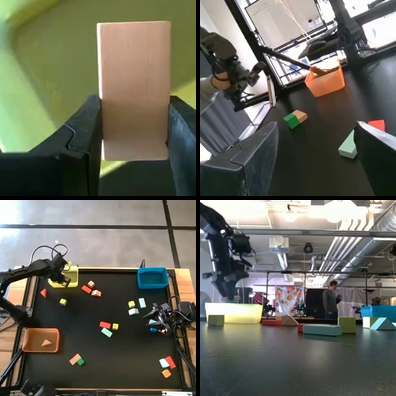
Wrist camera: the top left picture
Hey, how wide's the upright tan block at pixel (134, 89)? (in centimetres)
about 2.8 cm
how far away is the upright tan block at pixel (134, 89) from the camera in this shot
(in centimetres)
about 9.3 cm
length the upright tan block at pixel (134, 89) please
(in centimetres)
about 5.5 cm
